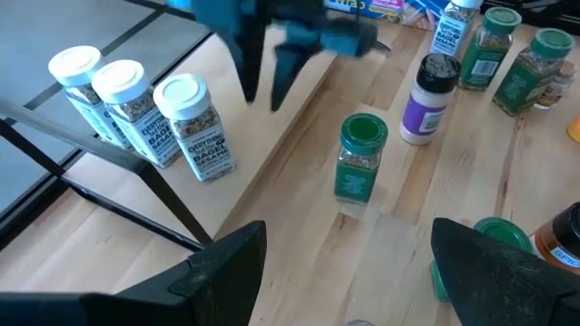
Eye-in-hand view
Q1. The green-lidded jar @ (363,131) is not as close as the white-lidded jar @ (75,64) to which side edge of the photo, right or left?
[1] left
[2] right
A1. 1

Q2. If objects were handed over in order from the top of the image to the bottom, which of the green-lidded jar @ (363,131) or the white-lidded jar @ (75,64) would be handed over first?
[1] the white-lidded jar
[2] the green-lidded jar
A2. 1

